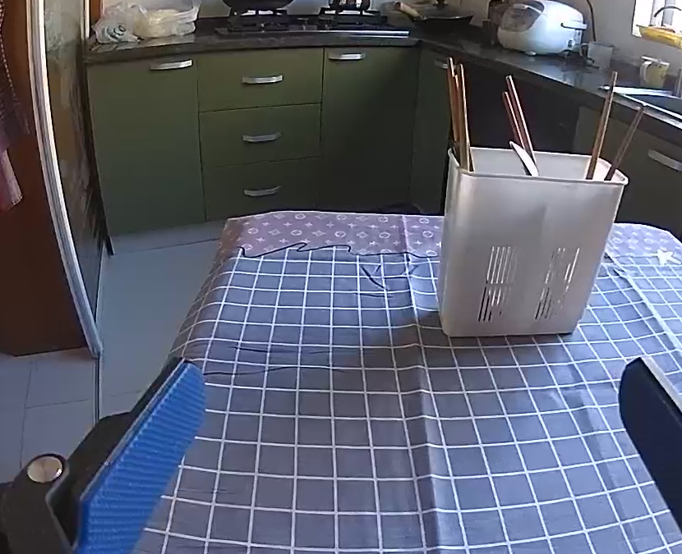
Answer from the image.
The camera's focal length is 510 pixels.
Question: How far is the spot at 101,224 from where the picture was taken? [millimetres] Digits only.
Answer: 1826

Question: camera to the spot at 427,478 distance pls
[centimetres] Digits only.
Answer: 31.8

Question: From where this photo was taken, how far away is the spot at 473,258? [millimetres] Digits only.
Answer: 396

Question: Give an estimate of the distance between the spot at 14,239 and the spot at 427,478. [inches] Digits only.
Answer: 51.5

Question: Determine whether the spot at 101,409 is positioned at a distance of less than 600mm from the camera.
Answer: nope

